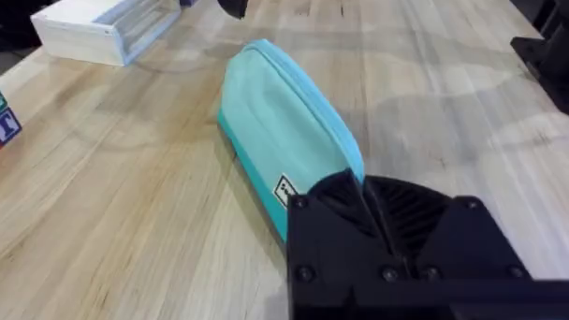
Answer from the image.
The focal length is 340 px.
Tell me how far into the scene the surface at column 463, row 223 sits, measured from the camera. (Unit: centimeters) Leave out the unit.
12.5
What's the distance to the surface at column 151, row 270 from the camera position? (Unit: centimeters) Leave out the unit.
24.8
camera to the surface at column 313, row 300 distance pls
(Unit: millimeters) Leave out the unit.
99
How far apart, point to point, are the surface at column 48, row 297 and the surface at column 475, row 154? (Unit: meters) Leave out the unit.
0.412
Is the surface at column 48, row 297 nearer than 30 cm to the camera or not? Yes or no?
Yes
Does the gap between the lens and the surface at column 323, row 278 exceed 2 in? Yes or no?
Yes
